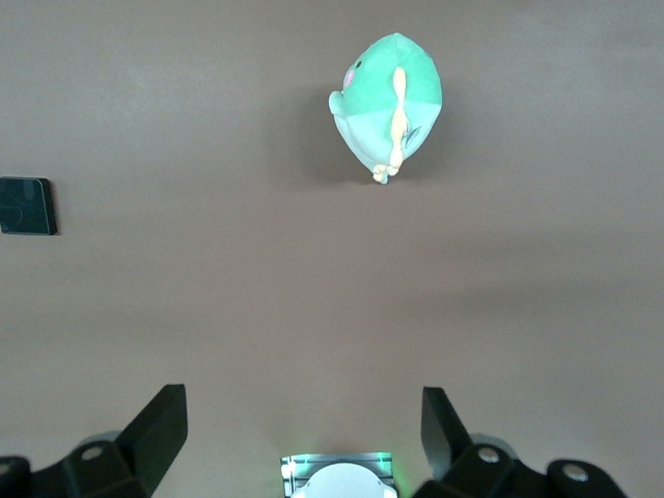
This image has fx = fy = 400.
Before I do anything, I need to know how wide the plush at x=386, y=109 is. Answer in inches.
4.2in

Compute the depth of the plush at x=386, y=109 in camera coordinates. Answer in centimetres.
39.0cm

